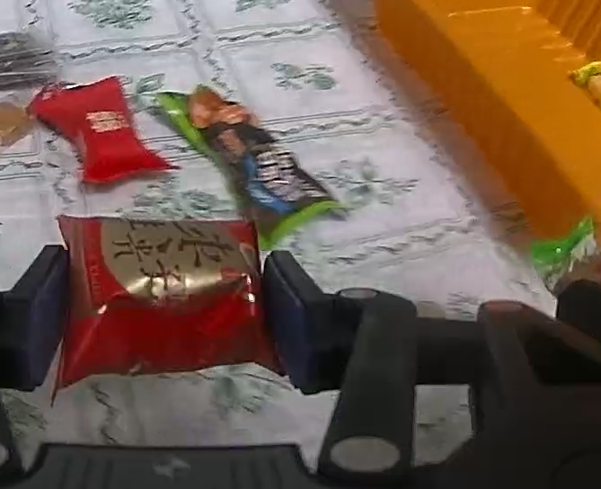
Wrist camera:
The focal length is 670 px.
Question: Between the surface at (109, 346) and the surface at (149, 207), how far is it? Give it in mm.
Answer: Just about 185 millimeters.

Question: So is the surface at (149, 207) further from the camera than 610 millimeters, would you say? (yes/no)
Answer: no

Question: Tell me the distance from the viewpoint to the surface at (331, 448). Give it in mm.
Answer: That's 70 millimeters.

